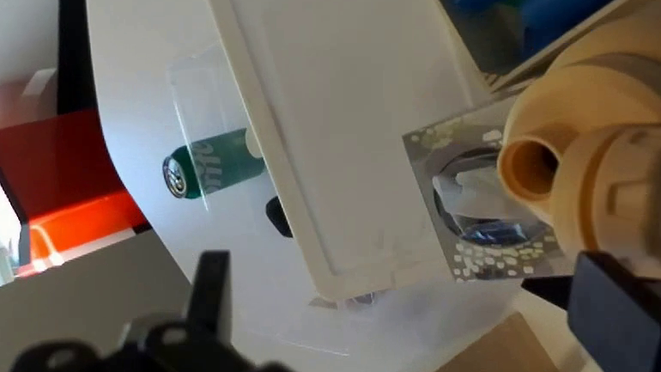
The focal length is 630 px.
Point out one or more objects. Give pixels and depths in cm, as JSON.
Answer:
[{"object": "lid", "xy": [652, 193], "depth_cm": 19.1}]

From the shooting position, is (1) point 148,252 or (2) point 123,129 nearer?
(2) point 123,129

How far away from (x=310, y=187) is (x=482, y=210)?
215 millimetres

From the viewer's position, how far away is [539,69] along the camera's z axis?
1.514 feet

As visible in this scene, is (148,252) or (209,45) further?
(148,252)

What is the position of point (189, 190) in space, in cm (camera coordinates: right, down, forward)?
(-18.0, 0.5, 78.7)

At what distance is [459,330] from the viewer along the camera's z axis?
674 millimetres

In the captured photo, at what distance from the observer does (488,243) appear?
42.8cm

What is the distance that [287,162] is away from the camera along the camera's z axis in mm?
580

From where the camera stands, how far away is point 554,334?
23.15 inches

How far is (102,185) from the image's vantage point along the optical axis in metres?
4.113

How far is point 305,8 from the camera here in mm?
563

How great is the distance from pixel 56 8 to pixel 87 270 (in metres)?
2.324

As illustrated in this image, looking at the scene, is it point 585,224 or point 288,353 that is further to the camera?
point 288,353

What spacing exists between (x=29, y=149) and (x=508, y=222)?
4268 millimetres

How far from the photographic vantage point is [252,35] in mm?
573

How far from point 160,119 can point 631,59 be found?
0.895m

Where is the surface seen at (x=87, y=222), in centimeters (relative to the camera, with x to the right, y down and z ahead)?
(-161.9, 24.0, 408.4)
